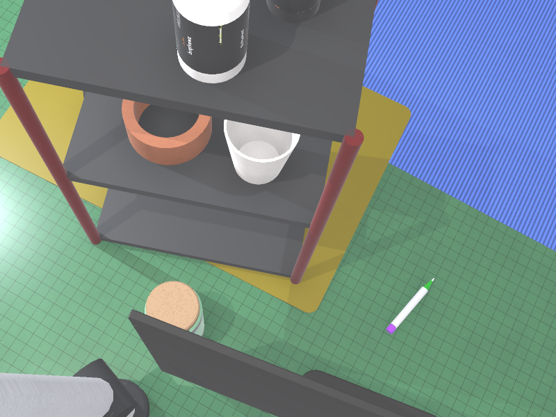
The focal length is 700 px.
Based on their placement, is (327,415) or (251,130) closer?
(327,415)

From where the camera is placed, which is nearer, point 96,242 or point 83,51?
point 83,51

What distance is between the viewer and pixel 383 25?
213.2 centimetres

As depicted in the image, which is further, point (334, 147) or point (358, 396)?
point (334, 147)

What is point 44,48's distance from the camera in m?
0.603

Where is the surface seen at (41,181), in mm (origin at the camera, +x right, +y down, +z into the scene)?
(-365, -42, 1083)

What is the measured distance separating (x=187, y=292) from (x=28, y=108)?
1.079 feet

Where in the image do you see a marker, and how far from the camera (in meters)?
[409, 308], 1.048 meters

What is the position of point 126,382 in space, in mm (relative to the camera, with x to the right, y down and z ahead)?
(-206, 237, 958)

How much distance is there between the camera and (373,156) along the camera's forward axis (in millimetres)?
1138

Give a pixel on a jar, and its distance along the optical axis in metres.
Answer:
[176, 306], 0.882 metres

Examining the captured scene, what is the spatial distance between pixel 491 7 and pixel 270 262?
149.8cm

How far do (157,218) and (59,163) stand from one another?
29.1cm

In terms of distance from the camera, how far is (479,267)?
1.091 metres

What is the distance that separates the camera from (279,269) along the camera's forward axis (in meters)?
1.046

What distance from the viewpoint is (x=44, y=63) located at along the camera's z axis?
59.8 cm

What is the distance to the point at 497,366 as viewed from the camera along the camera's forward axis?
1040 millimetres

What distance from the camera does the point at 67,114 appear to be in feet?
3.679

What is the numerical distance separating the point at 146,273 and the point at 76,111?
0.293m
